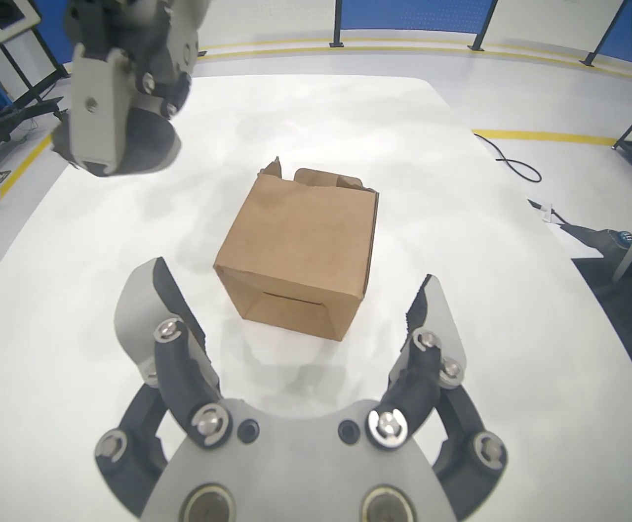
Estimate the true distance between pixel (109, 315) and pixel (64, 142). 14.5 cm.
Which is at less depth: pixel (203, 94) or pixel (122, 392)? Pixel (122, 392).
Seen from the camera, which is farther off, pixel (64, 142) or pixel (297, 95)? Pixel (297, 95).
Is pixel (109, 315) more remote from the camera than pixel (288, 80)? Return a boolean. False
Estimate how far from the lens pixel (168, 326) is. 8.2 cm.
